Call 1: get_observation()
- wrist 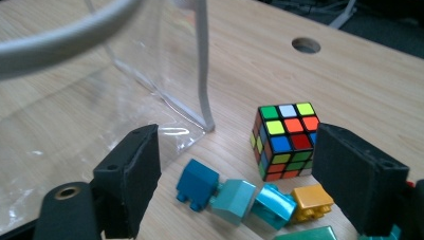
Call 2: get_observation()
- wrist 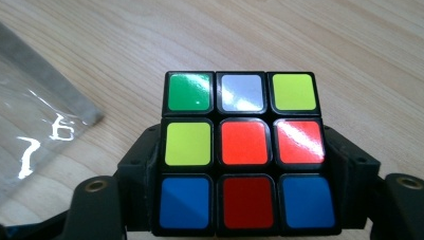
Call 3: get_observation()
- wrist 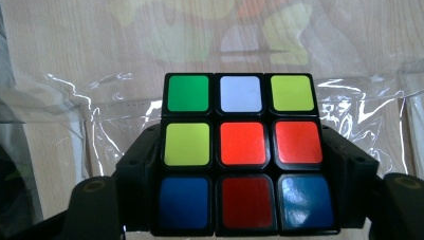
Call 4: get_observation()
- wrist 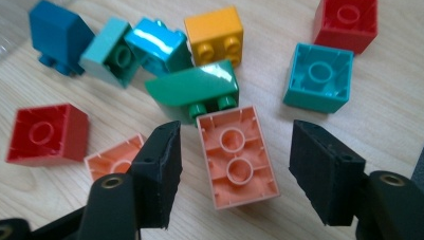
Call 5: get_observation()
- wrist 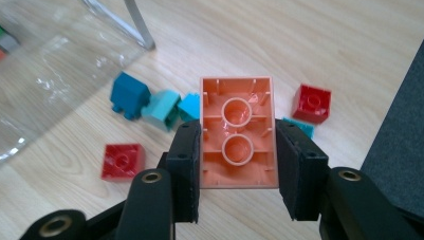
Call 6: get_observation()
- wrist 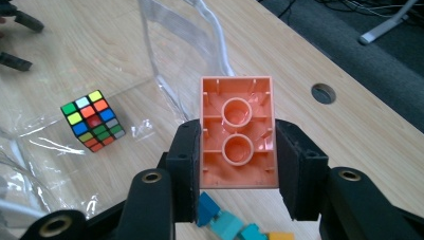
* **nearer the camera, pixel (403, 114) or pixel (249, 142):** pixel (249, 142)
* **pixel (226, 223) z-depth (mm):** 286
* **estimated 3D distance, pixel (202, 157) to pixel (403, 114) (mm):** 1548
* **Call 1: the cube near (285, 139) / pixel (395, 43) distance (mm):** 1842
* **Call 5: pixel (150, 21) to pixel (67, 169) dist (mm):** 199
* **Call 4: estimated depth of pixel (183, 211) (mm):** 127
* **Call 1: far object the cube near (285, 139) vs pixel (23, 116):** pixel (23, 116)
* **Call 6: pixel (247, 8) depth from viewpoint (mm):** 534
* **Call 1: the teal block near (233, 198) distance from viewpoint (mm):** 196
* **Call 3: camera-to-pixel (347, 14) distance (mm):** 155
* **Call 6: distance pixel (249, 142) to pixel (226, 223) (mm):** 223
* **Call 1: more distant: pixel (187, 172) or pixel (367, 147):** pixel (187, 172)
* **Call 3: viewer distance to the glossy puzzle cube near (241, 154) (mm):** 73
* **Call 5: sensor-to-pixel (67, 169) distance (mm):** 221
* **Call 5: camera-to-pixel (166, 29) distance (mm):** 292
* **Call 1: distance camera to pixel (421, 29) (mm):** 1641
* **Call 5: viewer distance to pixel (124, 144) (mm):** 207
